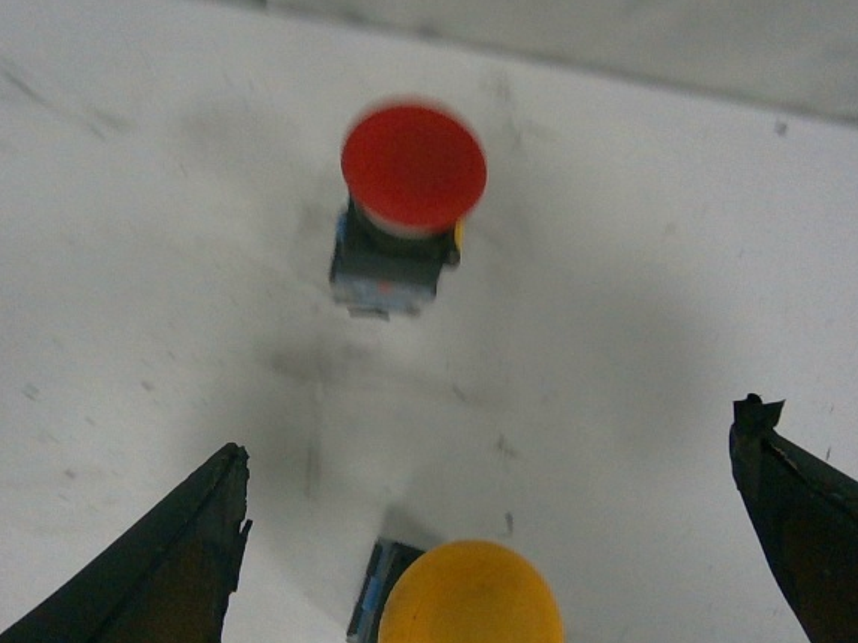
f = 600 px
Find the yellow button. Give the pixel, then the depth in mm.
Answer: [464, 604], 117mm
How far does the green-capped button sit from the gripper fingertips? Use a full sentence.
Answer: This photo doesn't show any green-capped button.
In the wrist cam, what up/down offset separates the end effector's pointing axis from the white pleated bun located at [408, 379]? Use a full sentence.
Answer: I can't spot any white pleated bun.
